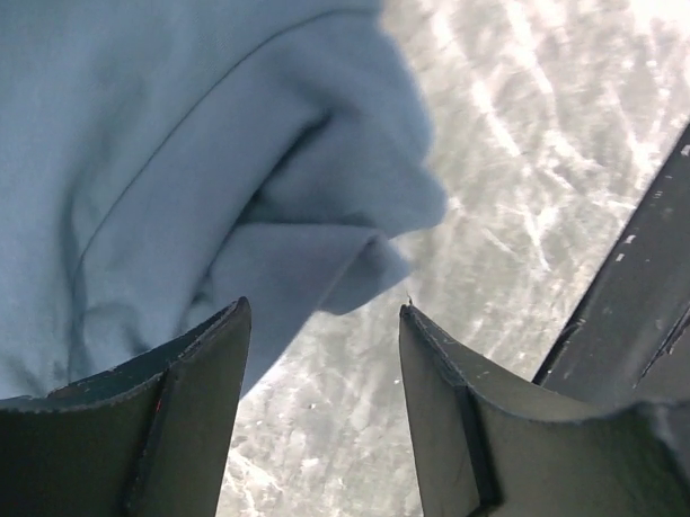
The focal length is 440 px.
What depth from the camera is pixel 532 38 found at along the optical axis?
190 mm

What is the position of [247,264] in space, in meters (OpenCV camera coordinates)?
(-0.041, 0.002, 0.184)

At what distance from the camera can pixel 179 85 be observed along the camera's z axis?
0.522 ft

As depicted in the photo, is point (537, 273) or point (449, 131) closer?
point (449, 131)

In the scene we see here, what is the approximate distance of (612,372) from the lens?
0.26 metres

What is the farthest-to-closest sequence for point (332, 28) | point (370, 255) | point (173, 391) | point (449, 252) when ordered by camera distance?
point (449, 252) → point (370, 255) → point (332, 28) → point (173, 391)

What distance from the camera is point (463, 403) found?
74mm

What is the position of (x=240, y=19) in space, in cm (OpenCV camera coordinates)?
(-3.8, -8.6, 15.8)

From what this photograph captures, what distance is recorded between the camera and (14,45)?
14.3 cm

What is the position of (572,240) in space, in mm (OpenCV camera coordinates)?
(118, -9, 228)

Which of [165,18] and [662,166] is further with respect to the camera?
[662,166]

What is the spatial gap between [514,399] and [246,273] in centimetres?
13.2

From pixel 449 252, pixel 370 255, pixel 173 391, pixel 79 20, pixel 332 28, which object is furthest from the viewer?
pixel 449 252

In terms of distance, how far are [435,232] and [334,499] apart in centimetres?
15.5

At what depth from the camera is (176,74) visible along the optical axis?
15.8 centimetres

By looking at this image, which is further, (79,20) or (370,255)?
(370,255)

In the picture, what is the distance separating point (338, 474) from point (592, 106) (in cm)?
22.4

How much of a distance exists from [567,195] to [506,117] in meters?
0.05

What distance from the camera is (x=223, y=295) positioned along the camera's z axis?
0.19m

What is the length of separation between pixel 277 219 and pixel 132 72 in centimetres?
7.5

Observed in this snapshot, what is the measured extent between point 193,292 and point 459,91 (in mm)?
141

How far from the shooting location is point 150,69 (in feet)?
0.51

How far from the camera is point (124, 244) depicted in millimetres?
170
